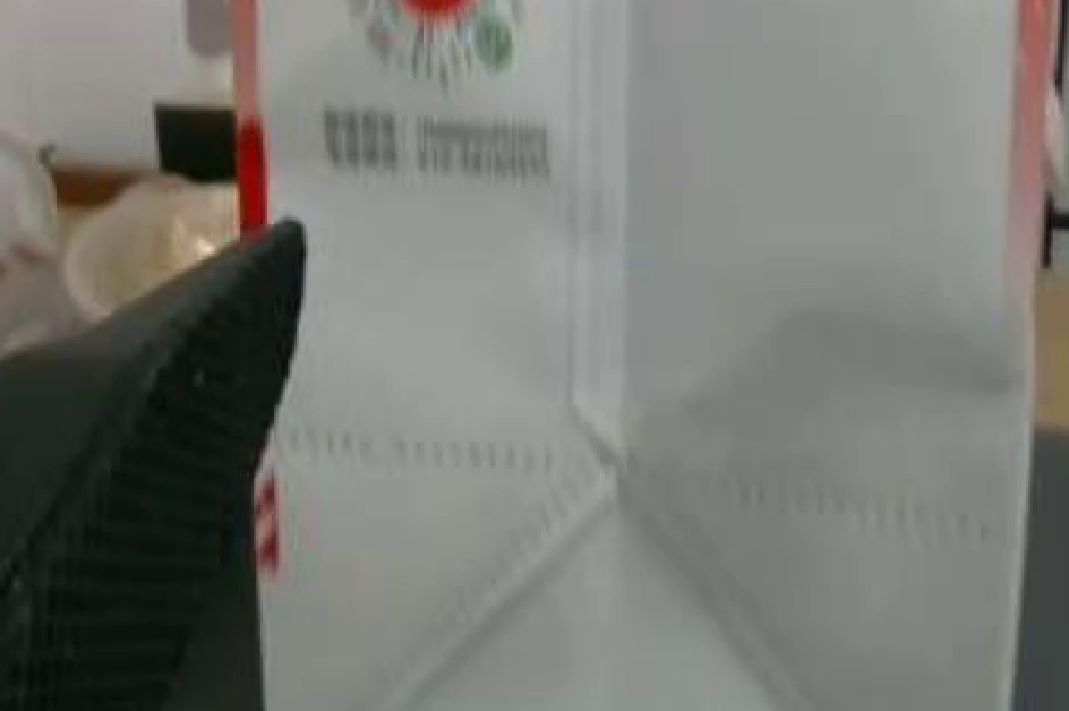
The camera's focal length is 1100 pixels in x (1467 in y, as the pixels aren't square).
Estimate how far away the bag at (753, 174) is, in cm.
26.2
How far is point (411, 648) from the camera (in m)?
0.29
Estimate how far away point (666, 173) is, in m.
0.26
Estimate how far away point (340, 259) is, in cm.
27.4
